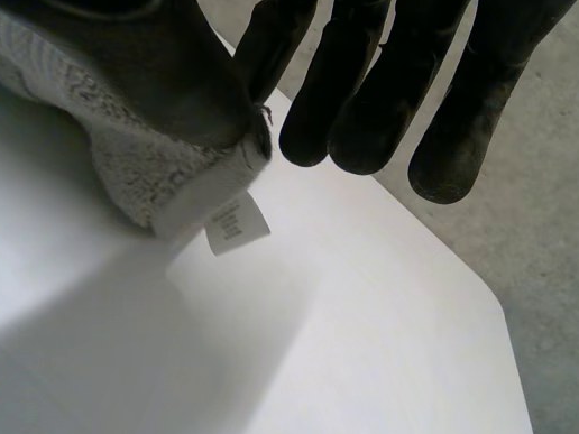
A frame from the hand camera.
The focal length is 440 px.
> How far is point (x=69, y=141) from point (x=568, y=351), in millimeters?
around 711 mm
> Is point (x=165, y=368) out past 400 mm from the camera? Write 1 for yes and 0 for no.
0
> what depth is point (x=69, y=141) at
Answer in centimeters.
around 25.2 cm
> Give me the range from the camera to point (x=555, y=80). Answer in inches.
around 21.3 in
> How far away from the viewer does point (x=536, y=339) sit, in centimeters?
around 65.6 cm
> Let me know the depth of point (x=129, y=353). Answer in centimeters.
around 19.5 cm
